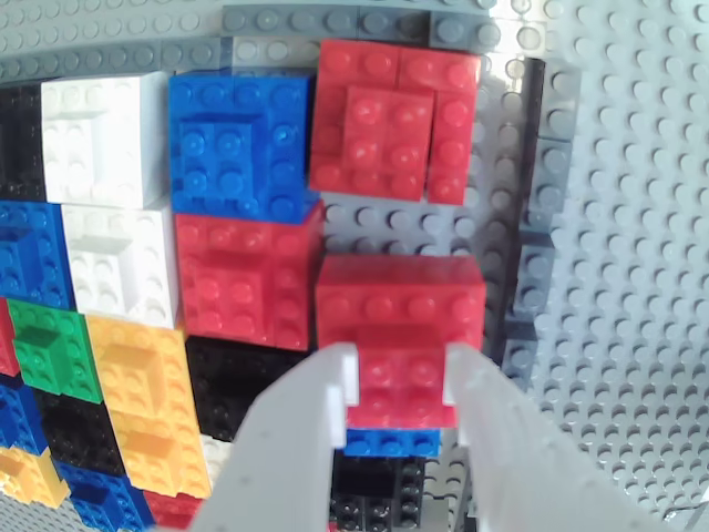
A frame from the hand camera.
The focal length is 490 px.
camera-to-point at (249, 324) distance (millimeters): 118
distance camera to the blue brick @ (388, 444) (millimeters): 130
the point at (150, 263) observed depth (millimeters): 123
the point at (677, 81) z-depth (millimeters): 118
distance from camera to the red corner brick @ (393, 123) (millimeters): 103
